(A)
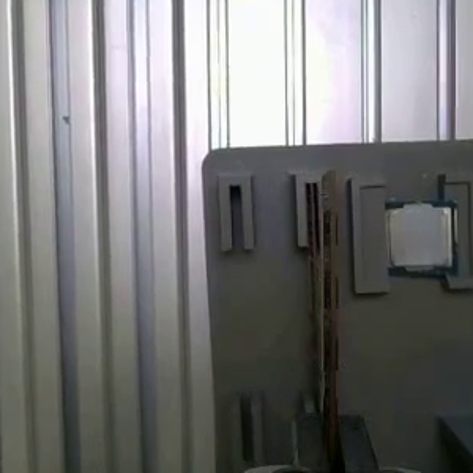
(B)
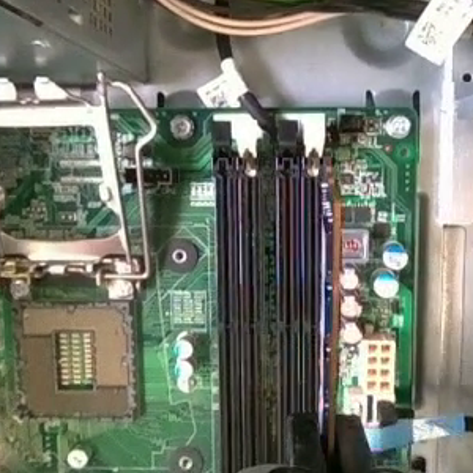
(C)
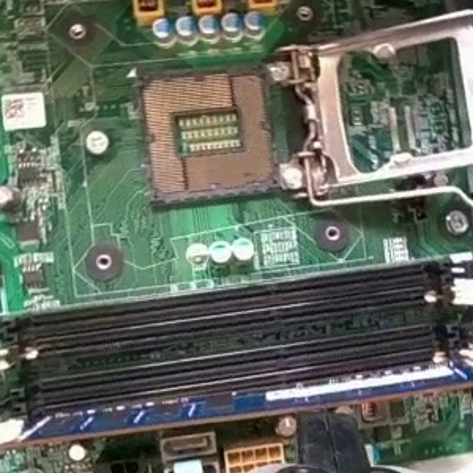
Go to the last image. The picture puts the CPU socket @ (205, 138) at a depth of 20.4 centimeters.
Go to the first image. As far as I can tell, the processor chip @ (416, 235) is 30.8 centimeters from the camera.
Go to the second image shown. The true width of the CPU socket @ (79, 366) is 4.0 centimeters.
